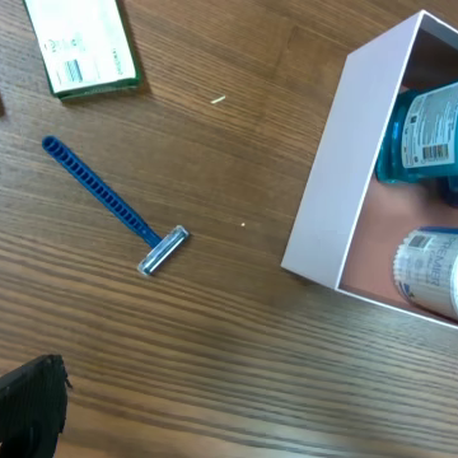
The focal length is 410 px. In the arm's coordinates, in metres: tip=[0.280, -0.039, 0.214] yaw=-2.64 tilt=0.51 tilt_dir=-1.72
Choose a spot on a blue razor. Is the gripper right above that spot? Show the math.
Blue razor: at (162, 246)
Where the gripper would land: (167, 259)
Error right in the image ≈ -0.005 m
Error up in the image ≈ 0.010 m
Image right, in the arm's axes = (cos(yaw), sin(yaw)) = (cos(-2.64), sin(-2.64)) = (-0.877, -0.481)
Image up, in the arm's axes = (-sin(yaw), cos(yaw)) = (0.481, -0.877)
Move = error right × image right + error up × image up = -0.005 × (-0.877, -0.481) + 0.010 × (0.481, -0.877) = (0.009, -0.006) m
Goal = tip + move = (0.280, -0.039) + (0.009, -0.006) = (0.289, -0.045) m
Length of the move = √(0.009² + (-0.006)²) = 0.011 m
Lined up (within 0.02 m)? 0.011 < 0.02, so yes
